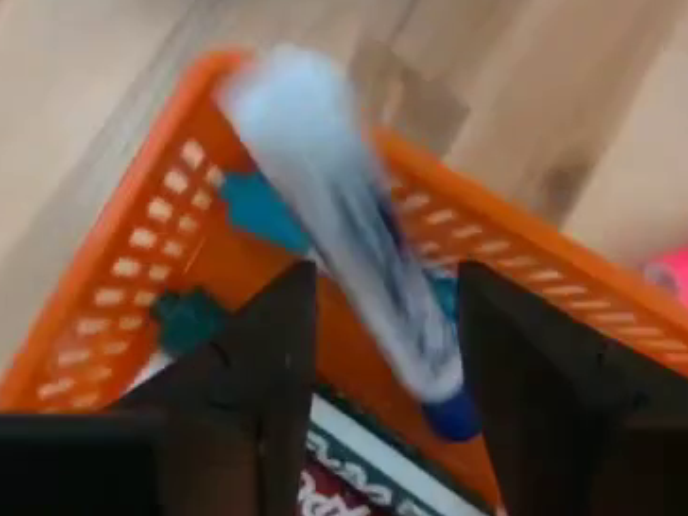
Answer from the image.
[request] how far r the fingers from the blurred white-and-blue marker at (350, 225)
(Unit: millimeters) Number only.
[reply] 14
